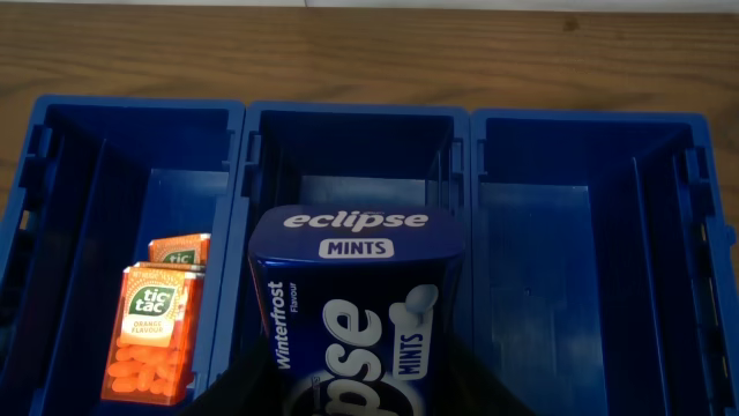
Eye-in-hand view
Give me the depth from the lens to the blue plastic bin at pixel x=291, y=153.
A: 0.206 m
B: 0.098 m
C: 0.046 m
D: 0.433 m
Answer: A
